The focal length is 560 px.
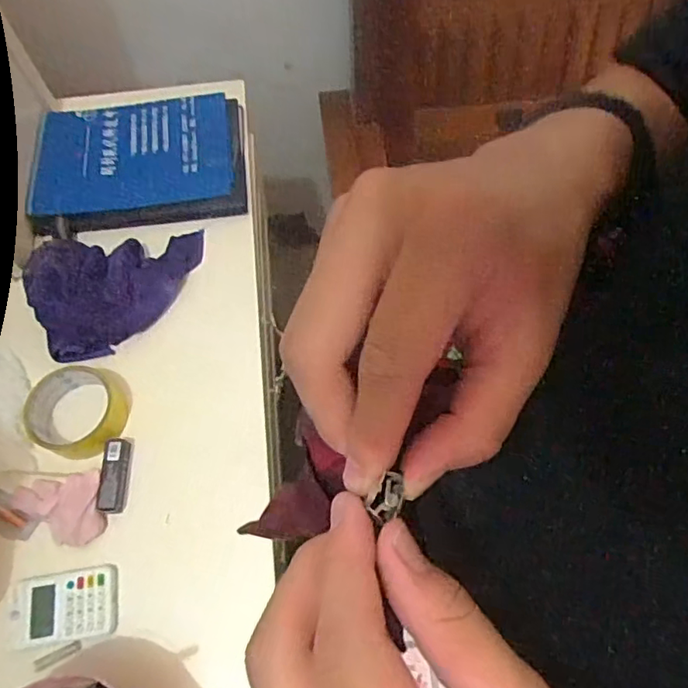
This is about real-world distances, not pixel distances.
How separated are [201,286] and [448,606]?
53.1 centimetres

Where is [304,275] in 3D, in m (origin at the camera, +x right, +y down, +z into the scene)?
(-0.094, -0.162, 1.334)

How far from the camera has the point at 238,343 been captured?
2.068ft

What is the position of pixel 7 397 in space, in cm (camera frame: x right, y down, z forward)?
(-33.9, 5.4, 56.9)

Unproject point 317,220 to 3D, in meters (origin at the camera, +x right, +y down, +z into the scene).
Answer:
(-0.058, -0.270, 1.235)

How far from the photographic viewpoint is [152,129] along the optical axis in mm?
683

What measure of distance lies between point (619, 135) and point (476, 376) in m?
0.124

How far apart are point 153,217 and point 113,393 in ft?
0.711

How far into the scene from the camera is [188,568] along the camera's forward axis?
519mm

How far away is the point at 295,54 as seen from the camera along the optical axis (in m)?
0.952

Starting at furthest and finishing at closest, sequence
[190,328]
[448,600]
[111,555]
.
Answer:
[190,328], [111,555], [448,600]

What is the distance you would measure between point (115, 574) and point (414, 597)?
44.0cm

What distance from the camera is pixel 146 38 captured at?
0.902m

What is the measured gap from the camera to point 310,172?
46.11 inches

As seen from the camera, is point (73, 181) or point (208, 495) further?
point (73, 181)

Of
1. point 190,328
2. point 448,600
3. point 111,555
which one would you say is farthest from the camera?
point 190,328

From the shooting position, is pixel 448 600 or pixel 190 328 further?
pixel 190 328

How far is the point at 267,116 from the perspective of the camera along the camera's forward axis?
1052mm

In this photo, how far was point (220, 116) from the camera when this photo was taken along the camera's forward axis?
2.300ft

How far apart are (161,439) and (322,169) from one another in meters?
0.773

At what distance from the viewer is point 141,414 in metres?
0.568

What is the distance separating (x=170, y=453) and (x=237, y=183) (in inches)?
12.64
